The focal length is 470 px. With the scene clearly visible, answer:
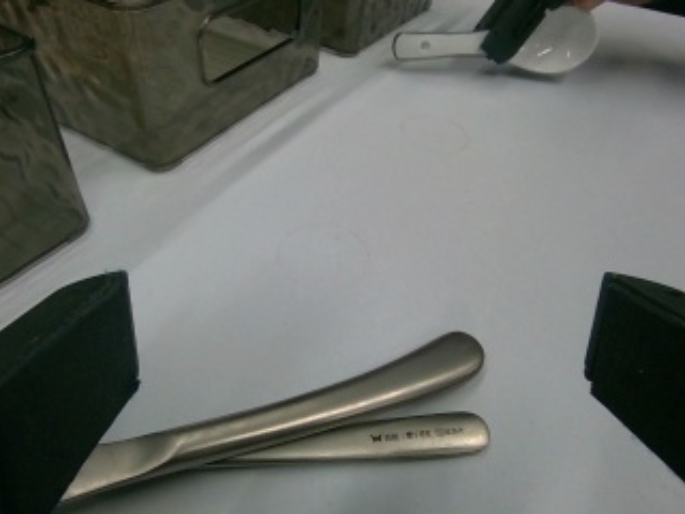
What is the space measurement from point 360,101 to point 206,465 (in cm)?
23.0

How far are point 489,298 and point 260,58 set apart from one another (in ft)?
0.566

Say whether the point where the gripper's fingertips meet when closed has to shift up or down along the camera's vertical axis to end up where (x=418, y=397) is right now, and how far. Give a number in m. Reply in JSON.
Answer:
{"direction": "down", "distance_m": 0.039}

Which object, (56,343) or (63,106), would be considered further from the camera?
(63,106)

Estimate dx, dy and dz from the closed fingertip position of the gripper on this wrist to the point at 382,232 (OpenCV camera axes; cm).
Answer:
(1.4, -1.9, 9.9)

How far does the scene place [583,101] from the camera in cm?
32.4

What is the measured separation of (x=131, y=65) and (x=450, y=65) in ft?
0.772

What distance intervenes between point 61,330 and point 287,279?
0.124 metres

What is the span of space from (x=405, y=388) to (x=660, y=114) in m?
0.291

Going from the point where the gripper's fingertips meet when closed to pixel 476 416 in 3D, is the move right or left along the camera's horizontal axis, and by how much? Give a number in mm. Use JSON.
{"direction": "right", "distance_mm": 40}

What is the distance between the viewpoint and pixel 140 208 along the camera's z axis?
0.204 meters

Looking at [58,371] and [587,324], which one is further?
[587,324]

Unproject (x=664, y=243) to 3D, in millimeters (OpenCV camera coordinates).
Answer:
(154, -7, 230)

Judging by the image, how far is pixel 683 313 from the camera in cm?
7.2

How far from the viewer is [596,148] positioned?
28.4 cm

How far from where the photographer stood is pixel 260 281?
185 mm

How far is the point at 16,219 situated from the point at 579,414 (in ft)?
0.683

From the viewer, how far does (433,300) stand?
0.189 m

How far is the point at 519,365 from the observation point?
17.2cm

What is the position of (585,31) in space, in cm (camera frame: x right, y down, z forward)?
(16.7, -15.5, 32.6)

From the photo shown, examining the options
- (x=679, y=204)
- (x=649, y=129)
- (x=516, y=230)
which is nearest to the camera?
(x=516, y=230)

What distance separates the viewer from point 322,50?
13.18 inches

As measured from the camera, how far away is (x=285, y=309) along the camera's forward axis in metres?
0.177

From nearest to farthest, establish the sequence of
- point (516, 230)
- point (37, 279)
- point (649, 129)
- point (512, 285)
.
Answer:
point (37, 279), point (512, 285), point (516, 230), point (649, 129)

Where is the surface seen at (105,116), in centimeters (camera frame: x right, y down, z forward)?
(-11.2, -6.7, 21.4)

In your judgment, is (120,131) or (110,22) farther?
(120,131)

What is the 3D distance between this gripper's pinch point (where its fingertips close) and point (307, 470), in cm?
6.2
